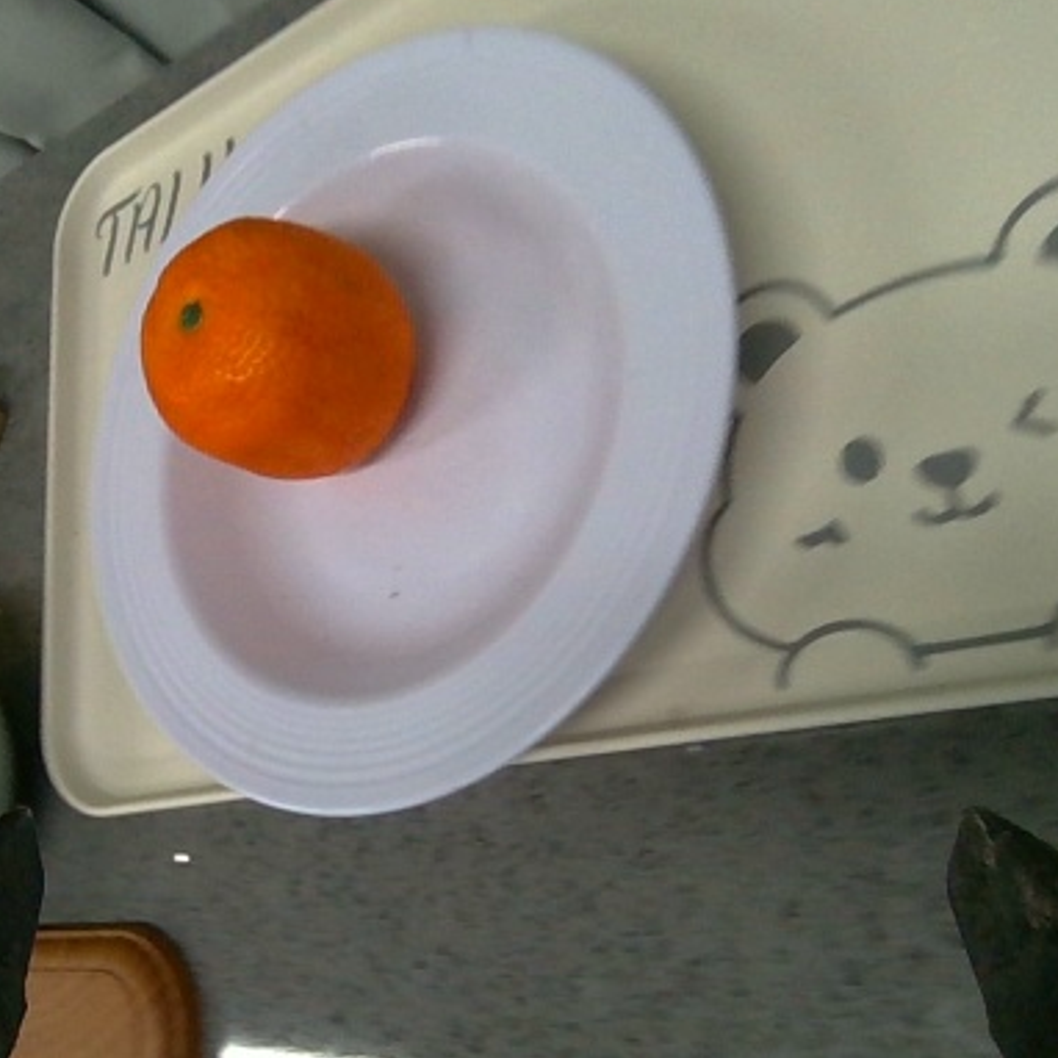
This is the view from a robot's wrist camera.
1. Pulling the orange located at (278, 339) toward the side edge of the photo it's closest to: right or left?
left
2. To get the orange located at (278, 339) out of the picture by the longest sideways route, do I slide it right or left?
right
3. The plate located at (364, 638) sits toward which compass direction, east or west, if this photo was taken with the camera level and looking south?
east
